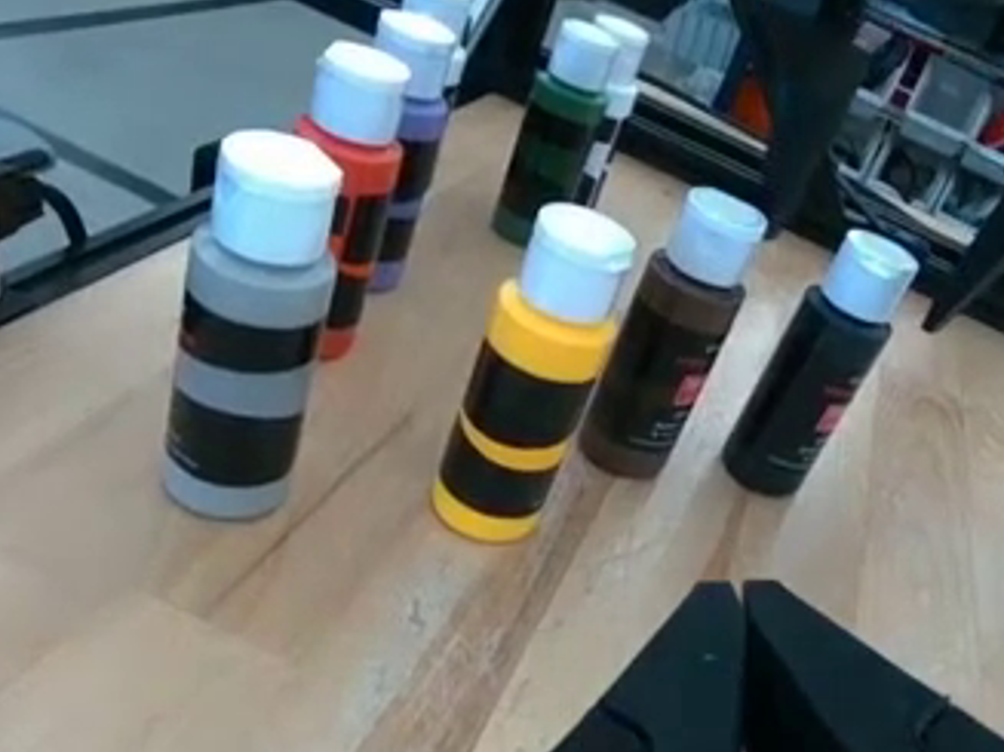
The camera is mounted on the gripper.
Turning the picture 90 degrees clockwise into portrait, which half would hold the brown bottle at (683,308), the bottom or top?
bottom
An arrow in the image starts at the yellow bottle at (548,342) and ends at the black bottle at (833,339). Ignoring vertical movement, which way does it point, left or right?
right
